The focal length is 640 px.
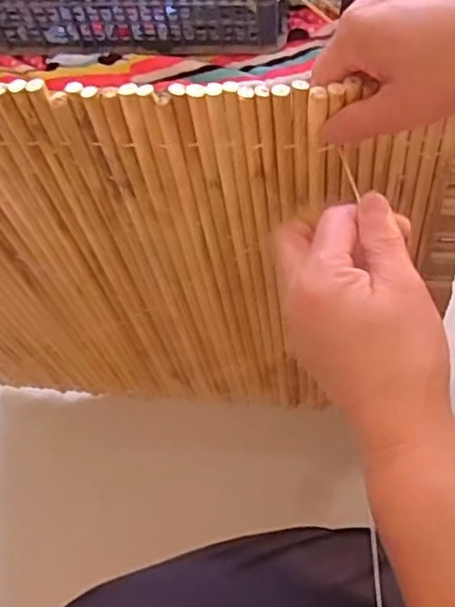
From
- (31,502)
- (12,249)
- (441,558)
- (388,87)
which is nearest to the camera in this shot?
(441,558)

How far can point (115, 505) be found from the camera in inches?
32.81

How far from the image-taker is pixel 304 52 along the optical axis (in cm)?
95.9

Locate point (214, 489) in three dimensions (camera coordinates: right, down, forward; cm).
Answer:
(-1.3, 23.6, 87.3)

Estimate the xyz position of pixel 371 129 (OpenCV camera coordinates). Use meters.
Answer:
(0.075, -0.091, 0.317)

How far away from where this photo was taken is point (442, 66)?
274 millimetres

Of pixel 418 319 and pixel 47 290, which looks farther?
pixel 47 290

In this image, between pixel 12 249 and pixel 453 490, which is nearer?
pixel 453 490

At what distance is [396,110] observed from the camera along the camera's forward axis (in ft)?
0.984

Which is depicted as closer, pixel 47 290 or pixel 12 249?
pixel 12 249

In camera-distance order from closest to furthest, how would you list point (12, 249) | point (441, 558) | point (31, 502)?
point (441, 558) < point (12, 249) < point (31, 502)

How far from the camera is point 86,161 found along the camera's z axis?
0.388 m

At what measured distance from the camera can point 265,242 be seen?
0.451 meters

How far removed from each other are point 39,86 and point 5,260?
0.648 feet

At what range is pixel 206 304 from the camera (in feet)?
1.781

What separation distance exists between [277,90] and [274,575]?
244 mm

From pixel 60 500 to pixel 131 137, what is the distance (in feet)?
1.858

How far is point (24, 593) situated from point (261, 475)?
305mm

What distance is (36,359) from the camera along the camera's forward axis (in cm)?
69.6

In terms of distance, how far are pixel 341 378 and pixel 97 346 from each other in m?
0.396

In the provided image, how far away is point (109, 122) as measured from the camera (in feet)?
1.176

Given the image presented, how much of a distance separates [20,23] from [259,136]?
77.9 centimetres

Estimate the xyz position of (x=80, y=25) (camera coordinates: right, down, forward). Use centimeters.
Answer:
(-23.0, -43.8, 96.8)
